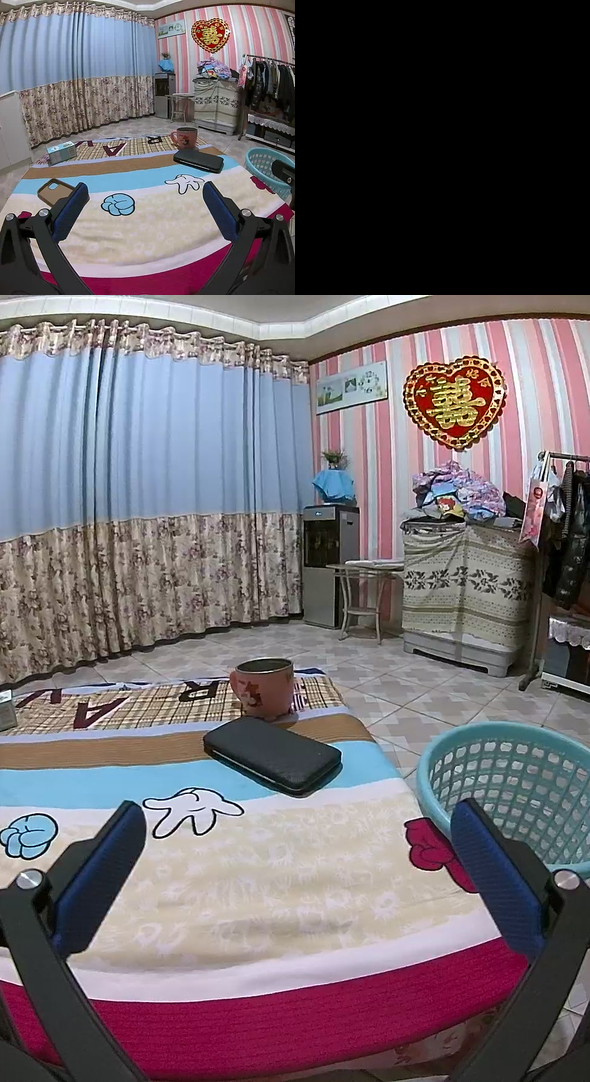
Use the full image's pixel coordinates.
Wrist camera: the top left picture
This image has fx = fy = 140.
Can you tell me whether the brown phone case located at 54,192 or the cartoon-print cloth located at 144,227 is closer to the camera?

Looks like the cartoon-print cloth.

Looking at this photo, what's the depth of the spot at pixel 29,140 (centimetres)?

Approximately 163.1 centimetres.

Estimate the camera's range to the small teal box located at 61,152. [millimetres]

Maybe 432 millimetres.

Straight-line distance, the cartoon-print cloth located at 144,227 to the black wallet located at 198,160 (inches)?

Roughly 10.3 inches.

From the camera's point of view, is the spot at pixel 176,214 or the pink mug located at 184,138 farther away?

The farther one is the pink mug located at 184,138.

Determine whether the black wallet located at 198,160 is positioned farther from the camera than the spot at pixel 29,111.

Nope

